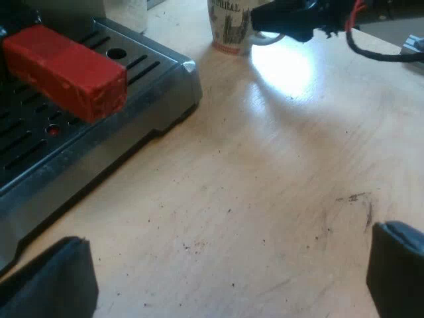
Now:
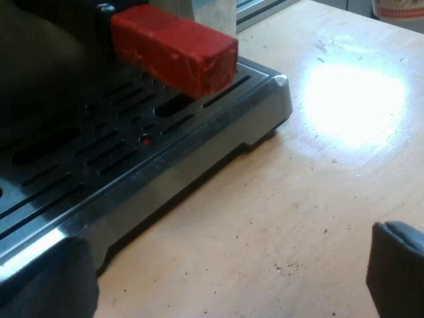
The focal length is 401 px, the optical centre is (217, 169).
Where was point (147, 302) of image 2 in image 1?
hidden
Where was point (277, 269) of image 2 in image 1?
[185, 248]
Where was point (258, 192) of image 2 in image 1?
[169, 176]
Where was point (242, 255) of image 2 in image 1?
[153, 237]
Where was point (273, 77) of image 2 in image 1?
[182, 64]
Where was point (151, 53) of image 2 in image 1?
[43, 79]
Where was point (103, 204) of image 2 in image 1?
[10, 199]
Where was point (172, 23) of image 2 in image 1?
[63, 49]
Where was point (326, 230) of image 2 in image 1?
[229, 210]
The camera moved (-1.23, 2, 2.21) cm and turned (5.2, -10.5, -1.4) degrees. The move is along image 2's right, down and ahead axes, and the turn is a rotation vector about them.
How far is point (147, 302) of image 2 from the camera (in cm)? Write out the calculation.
Match in image 1: hidden, so can't triangulate
Depth ≈ 27.3 cm
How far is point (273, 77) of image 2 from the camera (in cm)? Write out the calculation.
Match in image 1: (182, 64)
Lens distortion: small
With the camera's turn undone = (182, 64) rotated by (-5.2, 10.5, 1.4) degrees = (258, 102)
Shift in y = 102 - 77 = 25 px
Pixels from centre = 102 - 169 = -67 px
Depth = (focal length · move down - pixels from centre · move ahead) / shift = (401 · 2 - (-67) · 2.21) / 25 = (802 - (-148.07)) / 25 = 950.07 / 25 = 38.0 cm
